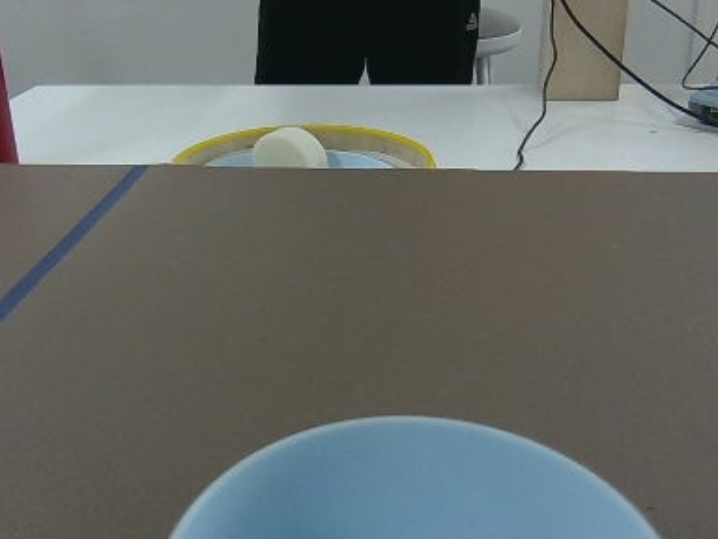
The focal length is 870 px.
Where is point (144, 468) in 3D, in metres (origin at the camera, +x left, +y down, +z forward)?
(0.072, 0.067, 0.290)

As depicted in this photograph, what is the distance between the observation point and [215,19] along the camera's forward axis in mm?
2402

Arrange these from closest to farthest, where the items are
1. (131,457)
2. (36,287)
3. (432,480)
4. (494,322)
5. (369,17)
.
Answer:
(432,480) → (131,457) → (494,322) → (36,287) → (369,17)

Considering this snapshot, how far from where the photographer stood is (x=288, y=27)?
4.903 feet

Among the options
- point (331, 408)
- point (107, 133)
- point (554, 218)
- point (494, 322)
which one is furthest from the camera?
point (107, 133)

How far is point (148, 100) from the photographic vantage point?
1.180m

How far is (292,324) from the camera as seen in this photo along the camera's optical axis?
0.380 metres

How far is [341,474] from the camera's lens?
164 mm

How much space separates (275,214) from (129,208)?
0.089 m

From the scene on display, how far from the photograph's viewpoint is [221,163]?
0.760 m

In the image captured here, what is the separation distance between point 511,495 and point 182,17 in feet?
7.941

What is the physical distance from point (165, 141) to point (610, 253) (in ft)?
2.206

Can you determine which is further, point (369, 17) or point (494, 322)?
point (369, 17)

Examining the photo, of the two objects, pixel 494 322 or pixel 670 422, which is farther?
pixel 494 322

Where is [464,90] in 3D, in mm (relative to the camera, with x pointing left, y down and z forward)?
(-145, -246, 1194)

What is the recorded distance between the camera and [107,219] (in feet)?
1.617

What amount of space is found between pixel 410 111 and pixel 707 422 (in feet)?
2.723

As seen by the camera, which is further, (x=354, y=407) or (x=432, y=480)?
(x=354, y=407)

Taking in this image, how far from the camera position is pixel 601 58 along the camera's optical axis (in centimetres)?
109.6

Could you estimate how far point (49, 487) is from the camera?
28.2cm

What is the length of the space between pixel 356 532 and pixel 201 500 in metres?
0.035

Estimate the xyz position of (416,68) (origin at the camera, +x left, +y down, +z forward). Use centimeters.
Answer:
(-9.8, -34.9, 150.3)

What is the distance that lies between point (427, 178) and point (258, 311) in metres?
0.196
